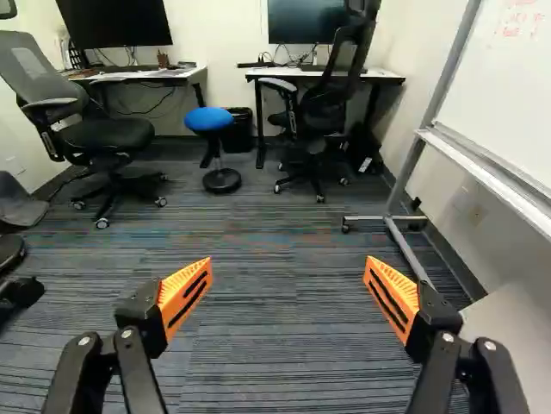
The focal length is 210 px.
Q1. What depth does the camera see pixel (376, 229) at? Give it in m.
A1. Somewhere near 1.396 metres.

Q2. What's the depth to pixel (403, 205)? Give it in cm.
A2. Pixel (403, 205) sits about 156.6 centimetres away.

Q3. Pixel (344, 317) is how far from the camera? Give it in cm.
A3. Around 95.9 centimetres.

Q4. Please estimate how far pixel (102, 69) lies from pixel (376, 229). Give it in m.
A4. About 2.676 metres.

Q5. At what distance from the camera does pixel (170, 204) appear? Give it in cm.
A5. I'd say 157.6 centimetres.

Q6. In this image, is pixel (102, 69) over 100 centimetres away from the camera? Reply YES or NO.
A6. YES

